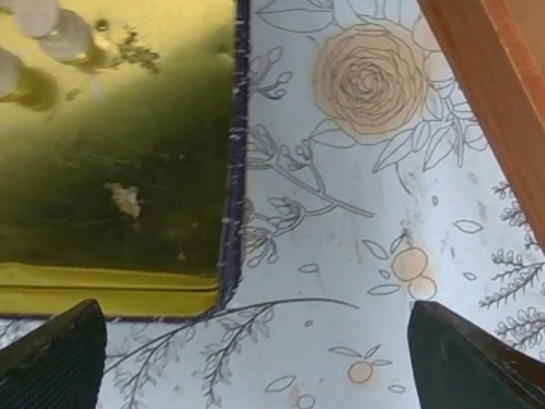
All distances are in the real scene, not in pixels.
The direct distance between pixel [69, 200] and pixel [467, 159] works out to 0.14 m.
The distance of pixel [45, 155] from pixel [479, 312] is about 0.16 m.
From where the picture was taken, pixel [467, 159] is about 0.23 m away.
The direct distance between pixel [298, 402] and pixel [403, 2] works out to 0.14 m.
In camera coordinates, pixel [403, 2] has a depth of 0.23 m.
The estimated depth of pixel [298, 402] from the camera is 0.23 m.
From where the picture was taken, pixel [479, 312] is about 0.23 m away.
